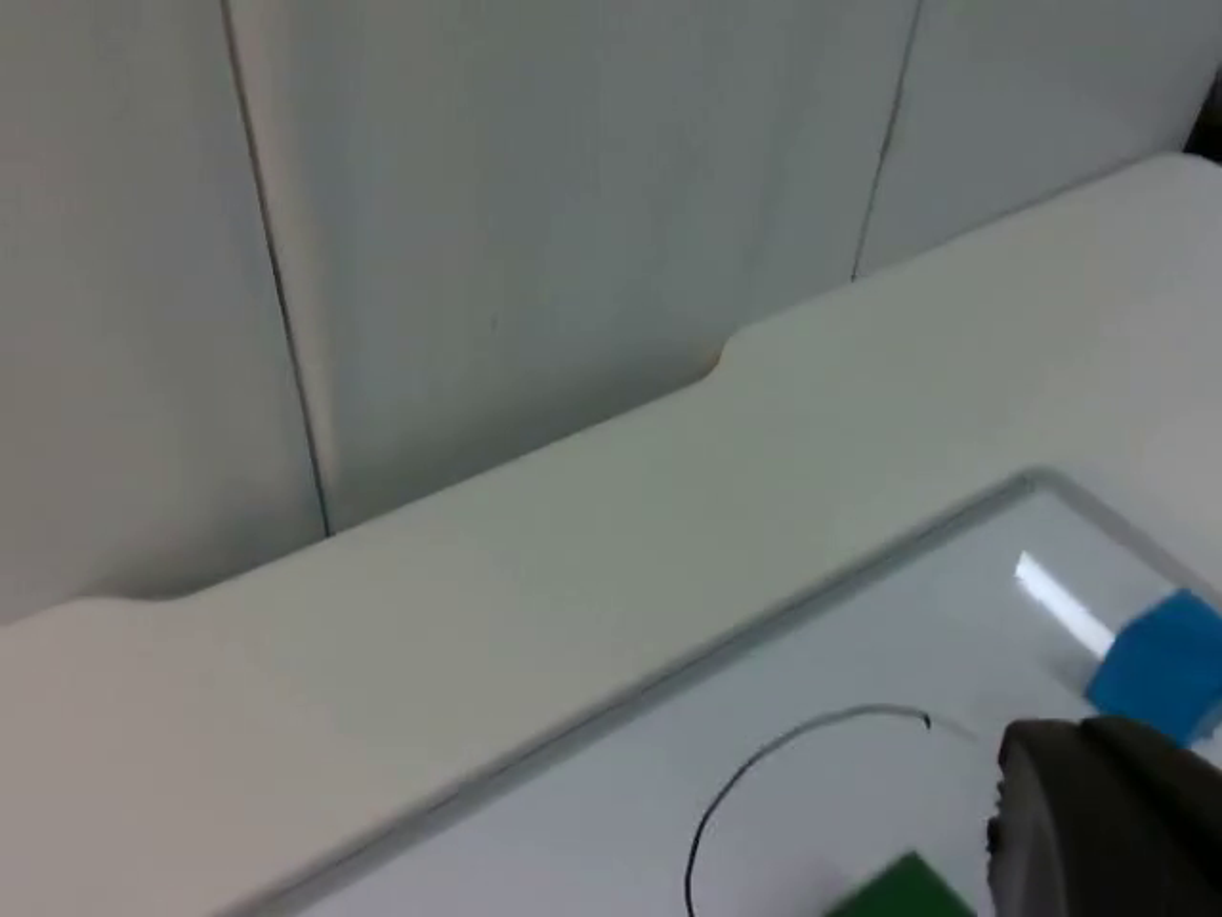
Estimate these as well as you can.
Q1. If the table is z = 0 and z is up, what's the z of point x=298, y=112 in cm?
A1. 22.7

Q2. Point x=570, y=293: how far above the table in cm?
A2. 7.9

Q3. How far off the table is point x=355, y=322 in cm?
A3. 10.9

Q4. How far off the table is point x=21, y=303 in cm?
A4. 17.4

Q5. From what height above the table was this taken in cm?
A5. 45.2

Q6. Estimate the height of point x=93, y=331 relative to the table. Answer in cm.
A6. 15.0

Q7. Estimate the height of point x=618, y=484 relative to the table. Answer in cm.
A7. 0.0

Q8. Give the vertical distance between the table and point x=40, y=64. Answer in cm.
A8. 26.9

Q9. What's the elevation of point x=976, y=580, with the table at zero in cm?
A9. 0.0

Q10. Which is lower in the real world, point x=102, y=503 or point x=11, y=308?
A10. point x=102, y=503

